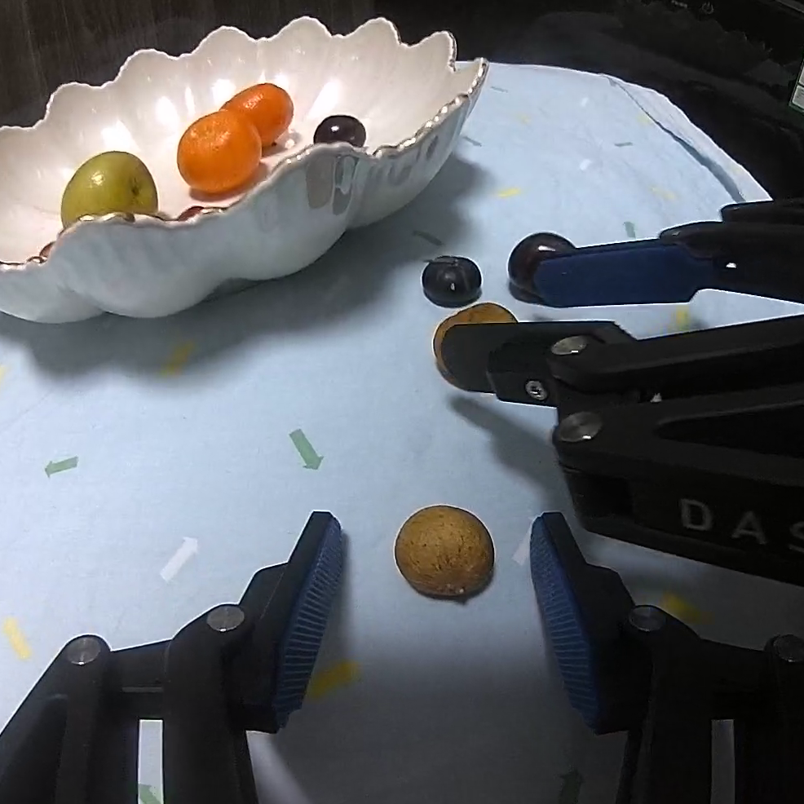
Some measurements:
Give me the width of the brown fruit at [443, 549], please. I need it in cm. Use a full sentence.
To grasp the brown fruit at [443, 549], the gripper must open about 2.4 cm.
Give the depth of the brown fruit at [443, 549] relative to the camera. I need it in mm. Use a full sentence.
From where the picture was taken, the brown fruit at [443, 549] is about 109 mm away.
